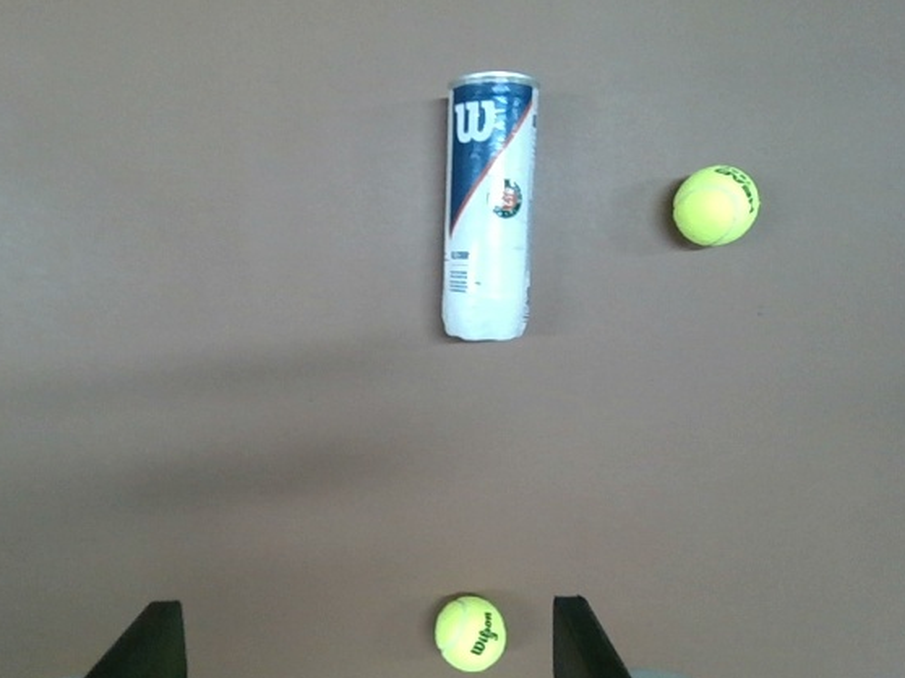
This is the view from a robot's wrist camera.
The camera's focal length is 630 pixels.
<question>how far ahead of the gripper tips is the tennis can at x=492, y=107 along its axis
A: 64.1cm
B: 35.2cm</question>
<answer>B</answer>
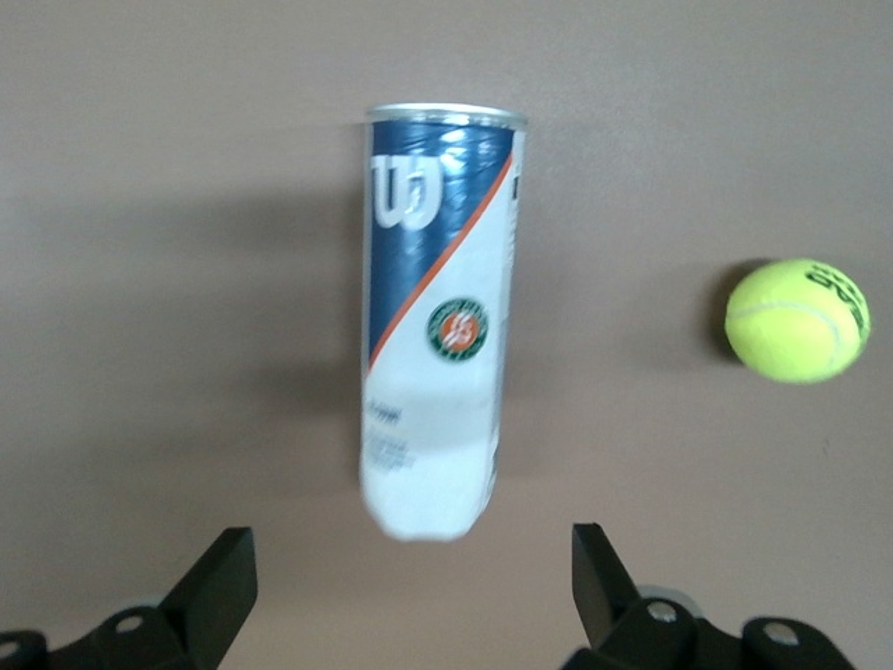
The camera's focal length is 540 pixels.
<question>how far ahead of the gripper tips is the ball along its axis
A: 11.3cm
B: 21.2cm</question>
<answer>A</answer>
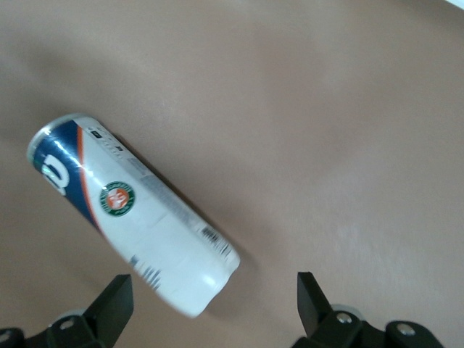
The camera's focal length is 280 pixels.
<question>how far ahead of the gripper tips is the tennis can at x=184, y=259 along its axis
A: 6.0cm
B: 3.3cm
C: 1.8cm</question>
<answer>A</answer>
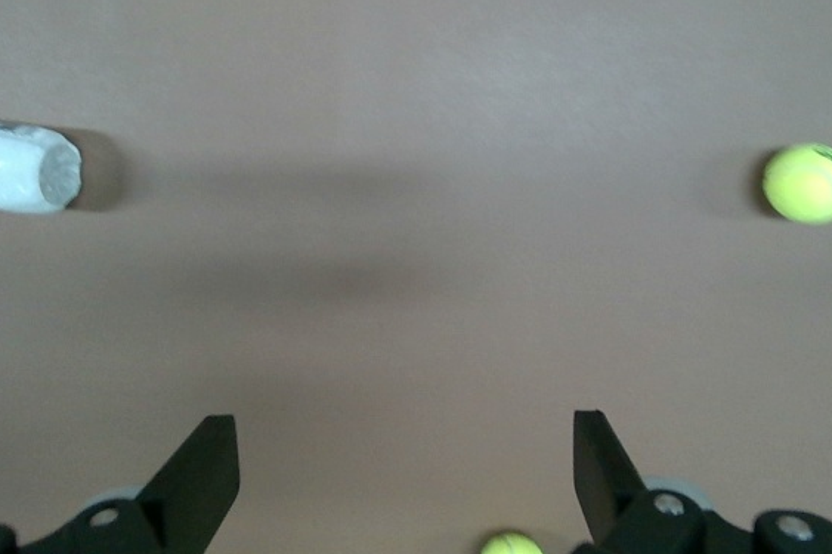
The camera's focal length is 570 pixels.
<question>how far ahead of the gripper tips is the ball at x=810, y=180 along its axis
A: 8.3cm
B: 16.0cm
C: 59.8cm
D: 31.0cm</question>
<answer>D</answer>
